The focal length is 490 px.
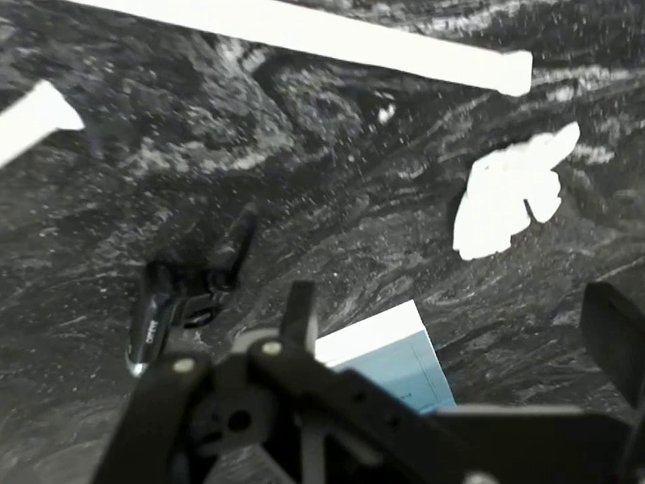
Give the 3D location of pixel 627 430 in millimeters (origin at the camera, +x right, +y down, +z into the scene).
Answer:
(54, 34, 85)

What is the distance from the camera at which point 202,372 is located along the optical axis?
107 millimetres

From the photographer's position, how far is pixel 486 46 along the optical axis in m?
0.260

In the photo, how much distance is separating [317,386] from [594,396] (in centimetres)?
72.8

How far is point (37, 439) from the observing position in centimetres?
42.5

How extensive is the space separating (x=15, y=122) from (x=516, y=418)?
241mm

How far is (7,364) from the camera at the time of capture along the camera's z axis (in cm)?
35.1

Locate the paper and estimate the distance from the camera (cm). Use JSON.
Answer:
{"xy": [509, 191], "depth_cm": 30.0}

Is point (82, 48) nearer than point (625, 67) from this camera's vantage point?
Yes

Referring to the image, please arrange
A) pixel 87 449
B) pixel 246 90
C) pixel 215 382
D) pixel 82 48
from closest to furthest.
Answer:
pixel 215 382
pixel 82 48
pixel 246 90
pixel 87 449

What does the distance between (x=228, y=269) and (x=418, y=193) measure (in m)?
0.137

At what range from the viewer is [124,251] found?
30.5 cm

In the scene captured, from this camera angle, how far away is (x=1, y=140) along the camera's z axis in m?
0.237

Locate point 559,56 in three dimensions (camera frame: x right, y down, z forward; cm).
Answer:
(13.5, -10.6, 27.3)

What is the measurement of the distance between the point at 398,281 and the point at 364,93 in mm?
171

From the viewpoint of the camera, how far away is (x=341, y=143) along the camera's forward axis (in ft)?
0.929

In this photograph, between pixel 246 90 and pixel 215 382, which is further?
pixel 246 90

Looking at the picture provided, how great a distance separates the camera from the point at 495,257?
0.396 m
